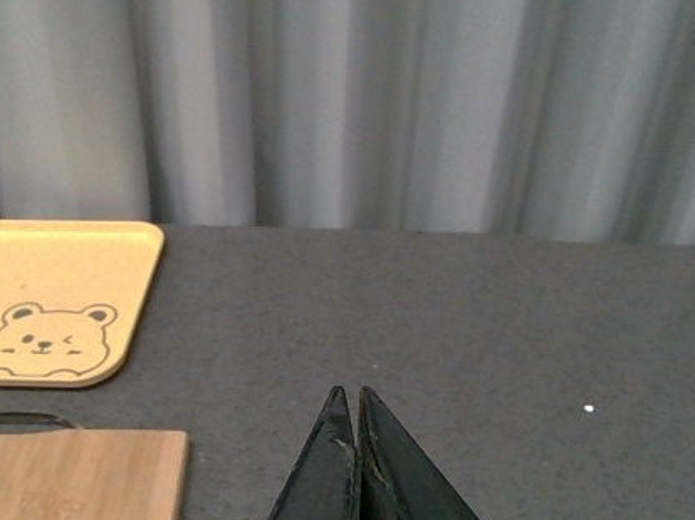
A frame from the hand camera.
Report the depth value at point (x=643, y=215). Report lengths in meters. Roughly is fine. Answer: 0.73m.
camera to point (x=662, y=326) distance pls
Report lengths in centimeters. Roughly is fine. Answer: 58cm.
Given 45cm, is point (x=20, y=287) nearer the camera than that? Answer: No.
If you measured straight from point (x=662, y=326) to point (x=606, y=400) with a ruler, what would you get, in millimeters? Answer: 116mm.
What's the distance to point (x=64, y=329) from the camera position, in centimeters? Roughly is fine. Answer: 53cm.
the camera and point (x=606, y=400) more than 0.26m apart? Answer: Yes.
